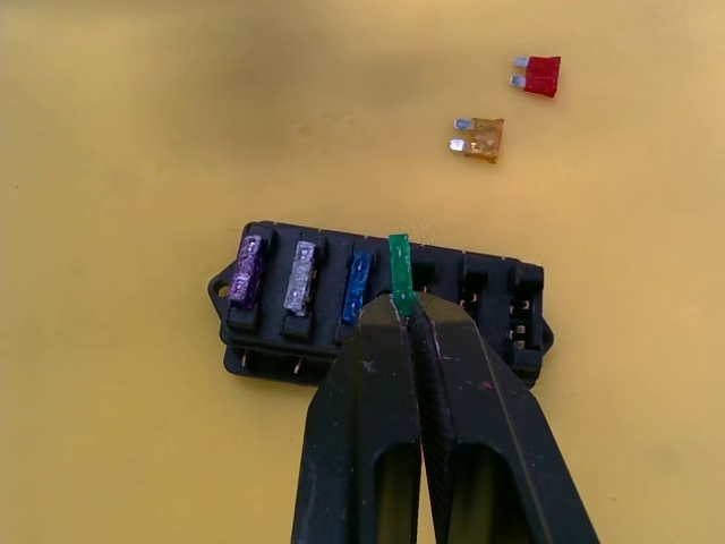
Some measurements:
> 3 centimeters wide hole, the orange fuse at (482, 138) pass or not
Yes.
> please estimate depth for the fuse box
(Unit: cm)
12.4 centimeters.
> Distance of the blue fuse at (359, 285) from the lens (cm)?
12.0 centimeters.
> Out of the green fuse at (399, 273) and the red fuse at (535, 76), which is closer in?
The green fuse.
